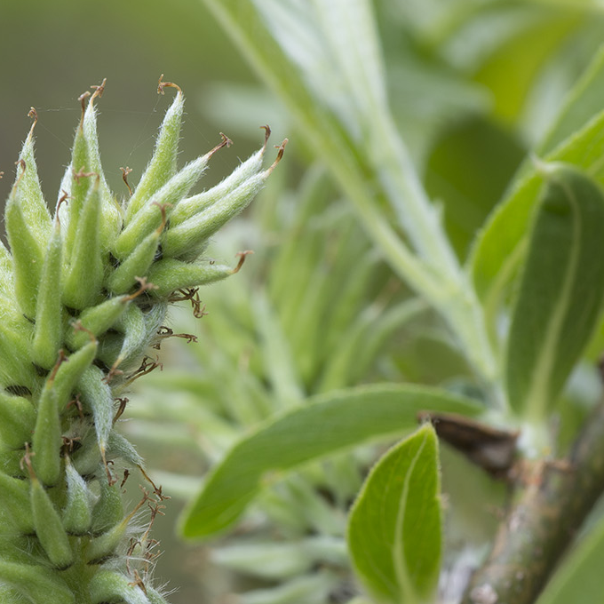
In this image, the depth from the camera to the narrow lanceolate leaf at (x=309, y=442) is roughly 3.3 in.
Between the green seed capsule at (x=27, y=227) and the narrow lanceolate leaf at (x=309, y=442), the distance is 0.9 in.
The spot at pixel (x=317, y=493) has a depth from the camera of 3.9 in.
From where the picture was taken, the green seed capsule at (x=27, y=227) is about 2.5 in away.
